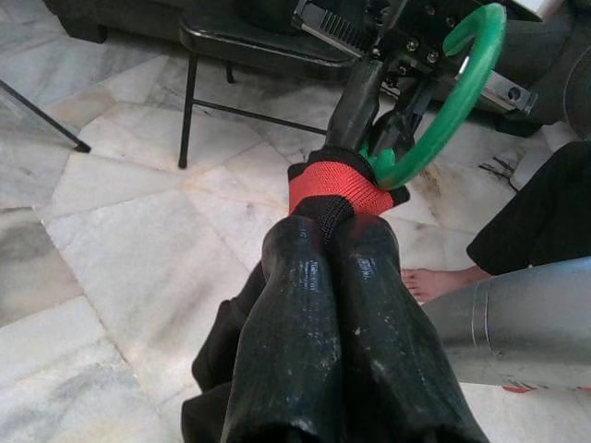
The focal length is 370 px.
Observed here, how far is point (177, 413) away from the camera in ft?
2.287

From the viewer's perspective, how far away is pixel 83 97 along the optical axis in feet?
3.688

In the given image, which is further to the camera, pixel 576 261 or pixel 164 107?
pixel 164 107

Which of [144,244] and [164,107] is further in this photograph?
[164,107]

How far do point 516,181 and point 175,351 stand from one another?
1.141 metres

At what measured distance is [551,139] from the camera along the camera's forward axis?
52.79 inches

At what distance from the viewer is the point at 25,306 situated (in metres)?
0.763

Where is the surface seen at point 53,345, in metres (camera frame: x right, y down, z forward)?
(-0.486, 0.243, 0.730)

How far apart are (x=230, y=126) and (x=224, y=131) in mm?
28

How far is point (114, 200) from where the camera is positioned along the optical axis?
93.1 cm

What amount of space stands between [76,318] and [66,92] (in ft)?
2.451

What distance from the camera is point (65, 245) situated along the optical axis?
846 mm

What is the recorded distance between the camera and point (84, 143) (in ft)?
3.274

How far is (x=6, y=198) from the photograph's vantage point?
892 mm

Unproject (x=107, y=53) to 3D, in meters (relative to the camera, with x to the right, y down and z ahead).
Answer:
(-0.647, -0.582, 1.249)

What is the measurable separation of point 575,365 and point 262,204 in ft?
2.696

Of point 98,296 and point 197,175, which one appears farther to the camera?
point 197,175
